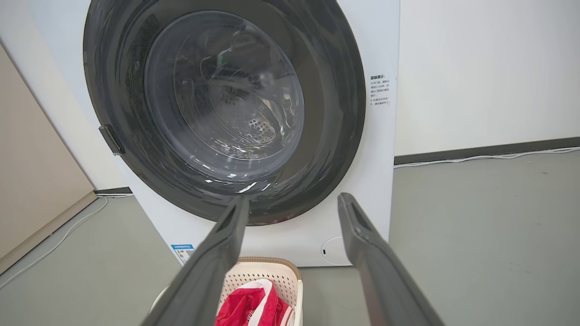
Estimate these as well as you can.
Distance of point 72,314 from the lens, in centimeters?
Approx. 58.6 centimeters.
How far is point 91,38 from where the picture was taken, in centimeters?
Approx. 33.8 centimeters.
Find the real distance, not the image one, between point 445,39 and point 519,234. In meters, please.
Approx. 0.569 meters.
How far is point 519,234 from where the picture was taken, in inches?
Approx. 21.6 inches.
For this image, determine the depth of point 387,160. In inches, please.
Approx. 15.2 inches.
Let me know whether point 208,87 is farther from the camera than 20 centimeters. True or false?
True.
